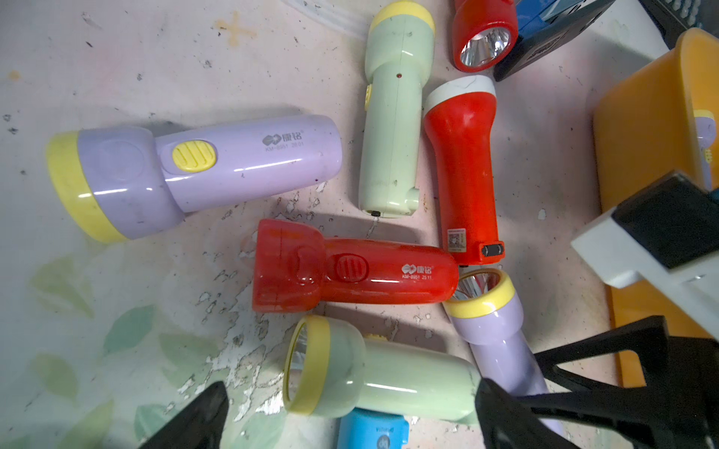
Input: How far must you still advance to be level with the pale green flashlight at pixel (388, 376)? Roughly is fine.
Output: Approximately 3 centimetres
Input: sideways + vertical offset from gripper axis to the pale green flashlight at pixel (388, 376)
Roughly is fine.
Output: 2 centimetres to the right, 3 centimetres down
